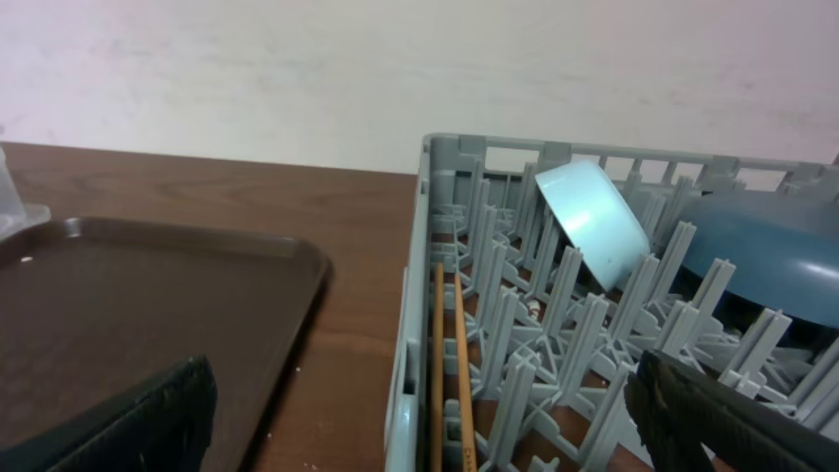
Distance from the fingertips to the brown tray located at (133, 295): 35.5 centimeters.
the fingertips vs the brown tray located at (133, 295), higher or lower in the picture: Lower.
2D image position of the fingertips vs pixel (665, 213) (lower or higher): Lower.
